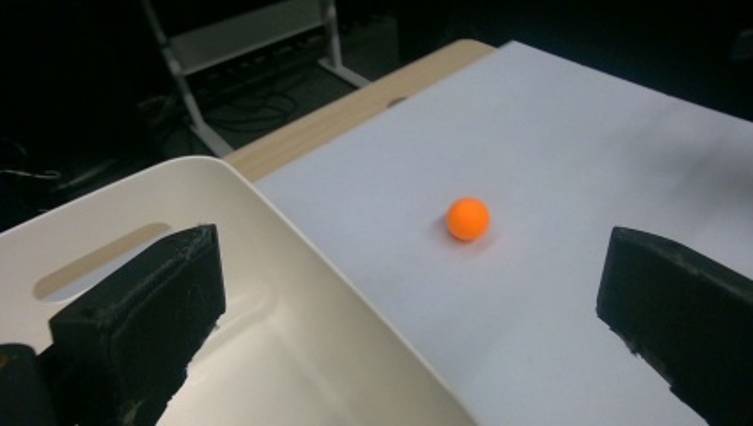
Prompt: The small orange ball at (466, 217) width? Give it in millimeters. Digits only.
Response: 41

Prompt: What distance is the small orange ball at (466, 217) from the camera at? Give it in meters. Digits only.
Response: 0.354

